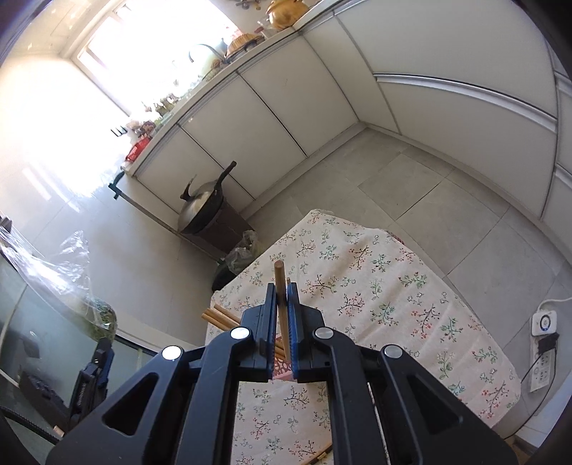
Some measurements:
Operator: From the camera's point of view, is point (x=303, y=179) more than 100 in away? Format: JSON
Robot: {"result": false}
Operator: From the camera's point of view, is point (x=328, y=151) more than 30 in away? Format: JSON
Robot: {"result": true}
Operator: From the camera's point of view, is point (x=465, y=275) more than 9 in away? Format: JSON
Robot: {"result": true}
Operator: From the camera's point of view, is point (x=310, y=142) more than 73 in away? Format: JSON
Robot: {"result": false}
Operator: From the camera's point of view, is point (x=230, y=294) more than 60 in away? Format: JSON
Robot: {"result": false}
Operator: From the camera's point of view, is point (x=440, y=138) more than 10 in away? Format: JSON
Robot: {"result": true}
